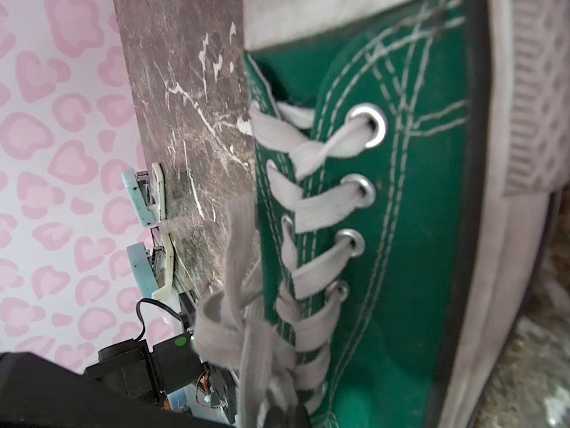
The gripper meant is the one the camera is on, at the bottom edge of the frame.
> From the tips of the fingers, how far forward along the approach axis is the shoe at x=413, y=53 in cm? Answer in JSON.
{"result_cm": 1.3}
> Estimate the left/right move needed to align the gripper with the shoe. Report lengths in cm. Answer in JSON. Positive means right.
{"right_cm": 2.6}
